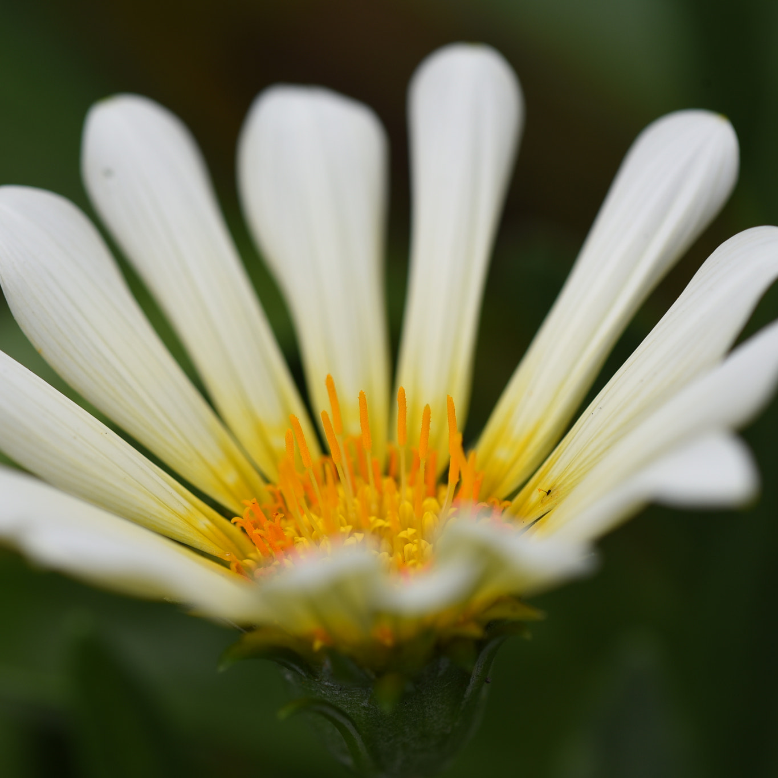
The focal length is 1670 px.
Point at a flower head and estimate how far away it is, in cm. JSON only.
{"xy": [369, 444], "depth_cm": 11.6}
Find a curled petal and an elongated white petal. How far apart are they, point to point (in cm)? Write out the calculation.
Curled petal: at (611, 282), depth ≈ 11.2 cm
Elongated white petal: at (454, 219), depth ≈ 12.1 cm
Gap across the image ≈ 1.1 cm
Depth gap = 12.1 − 11.2 = 0.9 cm
Total distance = √(gap across the image² + depth gap²) = √(1.1² + 0.9²) = 1.4 cm
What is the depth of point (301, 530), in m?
0.12
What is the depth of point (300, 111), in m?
0.13
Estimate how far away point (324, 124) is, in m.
0.13
